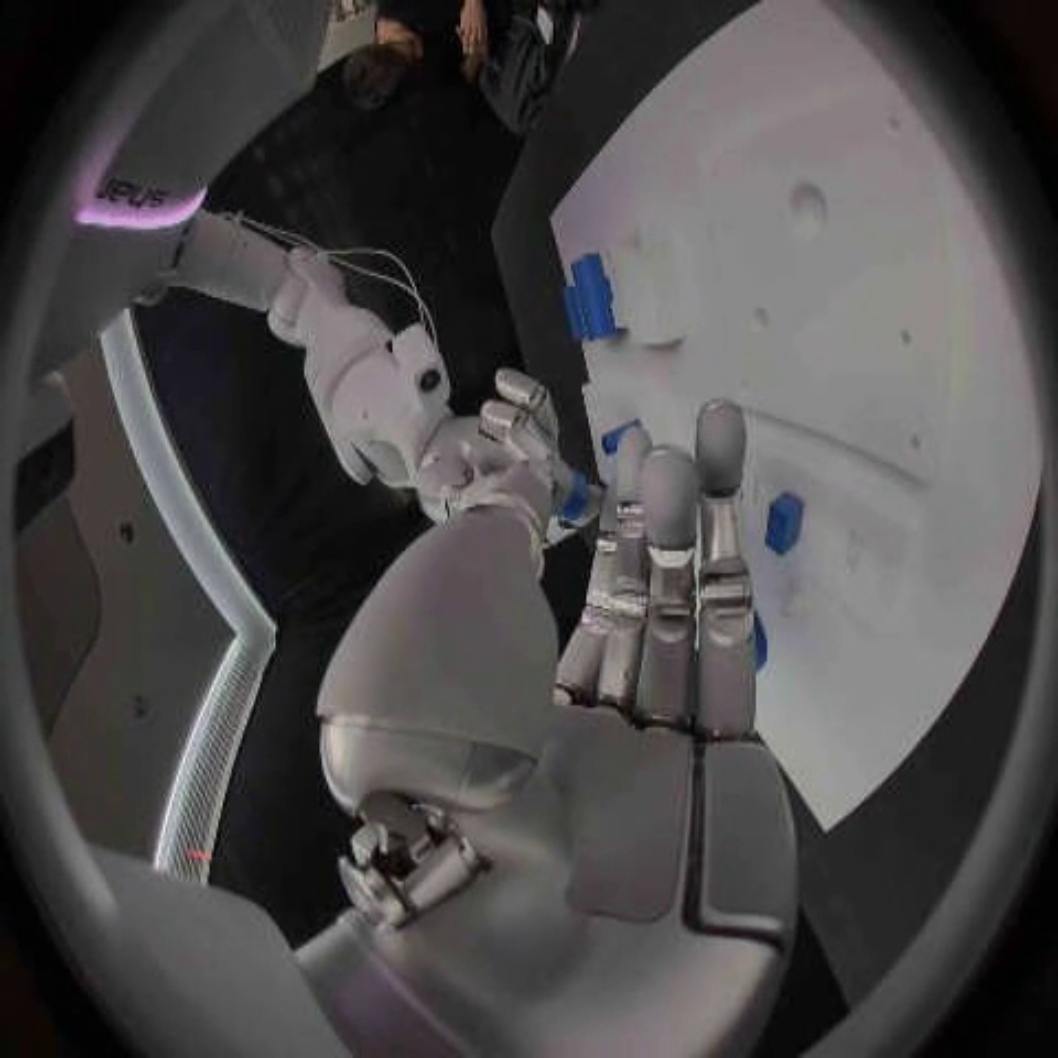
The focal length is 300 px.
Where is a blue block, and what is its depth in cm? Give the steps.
Position in the image: (787, 512)
Edges: (780, 554), (788, 493)
Span in pixels = √((788 − 780)² + (554 − 493)²) = 62 px
True span ≈ 2.6 cm
Distance = focal length × true span / span in pixels = 300 × 2.6 / 62 = 12.6 cm
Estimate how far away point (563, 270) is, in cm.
30.3
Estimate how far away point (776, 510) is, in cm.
11.8
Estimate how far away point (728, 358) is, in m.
0.14
